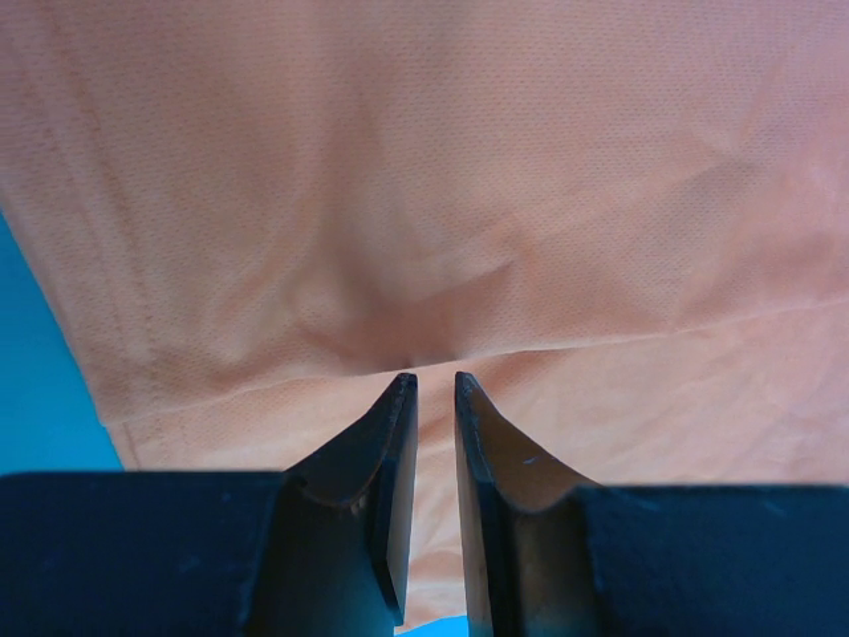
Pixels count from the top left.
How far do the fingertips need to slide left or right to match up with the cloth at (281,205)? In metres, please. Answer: 0.035 metres to the left.
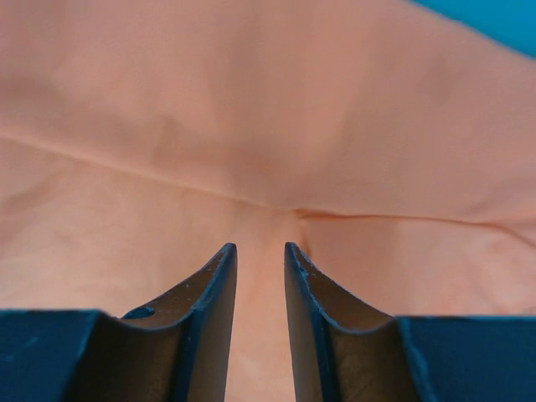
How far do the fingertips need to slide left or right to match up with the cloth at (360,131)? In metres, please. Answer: 0.049 metres to the right.
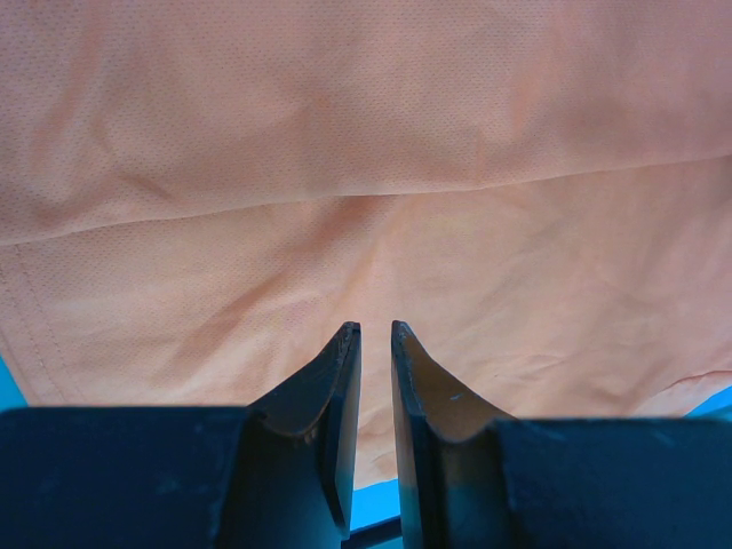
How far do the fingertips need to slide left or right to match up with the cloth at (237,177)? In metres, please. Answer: 0.046 metres to the left.
